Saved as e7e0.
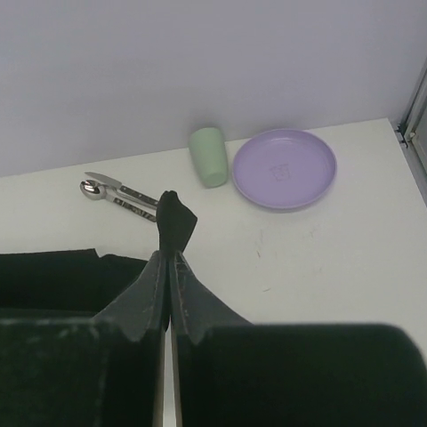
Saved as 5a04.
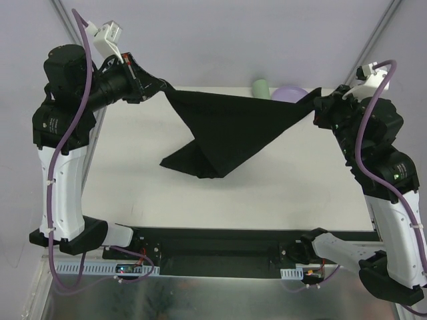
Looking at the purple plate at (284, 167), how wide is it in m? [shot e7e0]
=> 0.199 metres.
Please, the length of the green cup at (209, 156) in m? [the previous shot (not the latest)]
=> 0.126 metres.
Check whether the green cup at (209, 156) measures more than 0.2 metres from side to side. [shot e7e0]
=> No.
